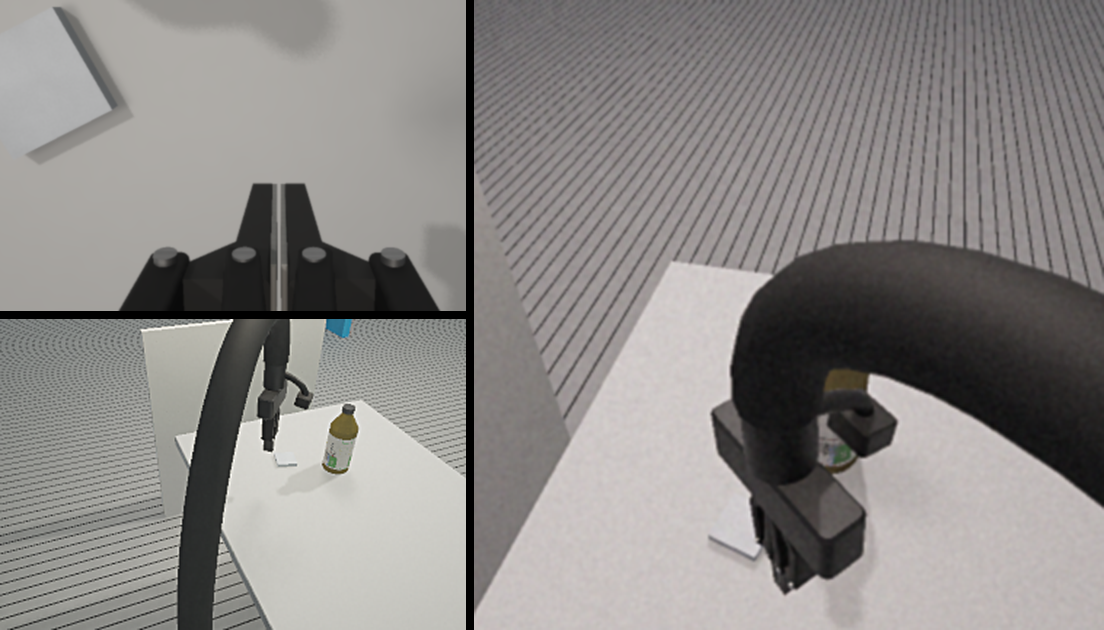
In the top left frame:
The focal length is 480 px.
Where is the tile relative to my fingertips, in my own frame (centimeters)? Answer in JSON. Count right and up and forward as positive. -> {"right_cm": -11.0, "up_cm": 2.4, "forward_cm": 8.6}
